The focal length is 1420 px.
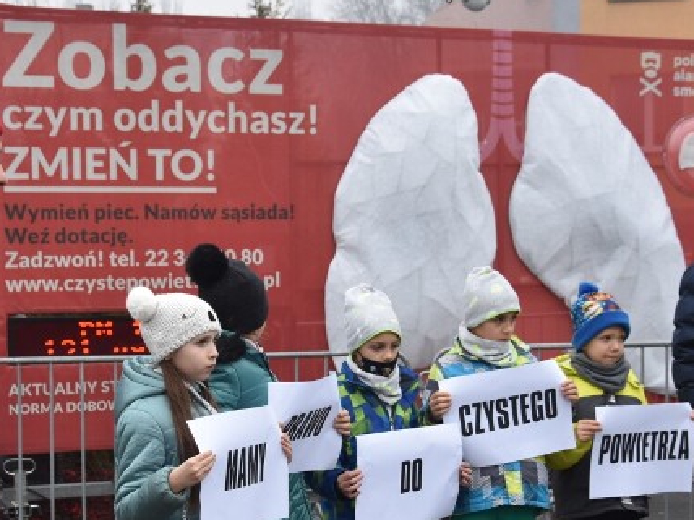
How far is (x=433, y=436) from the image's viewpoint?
17.4ft

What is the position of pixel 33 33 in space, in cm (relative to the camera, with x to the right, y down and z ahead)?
(-170, -123, 783)

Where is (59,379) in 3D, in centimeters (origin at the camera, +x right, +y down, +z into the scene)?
(-156, 65, 774)

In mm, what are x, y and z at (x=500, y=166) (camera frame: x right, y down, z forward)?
(962, -589, 8965)

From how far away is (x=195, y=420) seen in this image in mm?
4349

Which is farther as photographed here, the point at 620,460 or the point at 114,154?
the point at 114,154

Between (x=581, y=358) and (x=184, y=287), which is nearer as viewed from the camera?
(x=581, y=358)

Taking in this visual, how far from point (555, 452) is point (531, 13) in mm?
57760

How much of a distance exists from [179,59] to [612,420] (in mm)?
3643

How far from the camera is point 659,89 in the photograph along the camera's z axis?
936cm

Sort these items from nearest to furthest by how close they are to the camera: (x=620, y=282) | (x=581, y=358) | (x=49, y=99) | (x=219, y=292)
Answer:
(x=219, y=292) < (x=581, y=358) < (x=49, y=99) < (x=620, y=282)

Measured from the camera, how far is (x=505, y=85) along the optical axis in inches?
352

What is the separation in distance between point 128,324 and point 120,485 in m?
3.66

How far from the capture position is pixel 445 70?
8.78 meters

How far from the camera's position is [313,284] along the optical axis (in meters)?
8.51

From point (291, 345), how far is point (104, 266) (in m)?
1.25

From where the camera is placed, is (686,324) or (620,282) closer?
(686,324)

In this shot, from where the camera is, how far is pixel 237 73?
831cm

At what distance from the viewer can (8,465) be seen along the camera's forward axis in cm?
767

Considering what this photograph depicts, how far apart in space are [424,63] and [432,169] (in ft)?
2.13

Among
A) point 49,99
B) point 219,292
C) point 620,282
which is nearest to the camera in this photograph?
point 219,292

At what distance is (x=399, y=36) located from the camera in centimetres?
872

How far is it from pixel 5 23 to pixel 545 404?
3909 mm
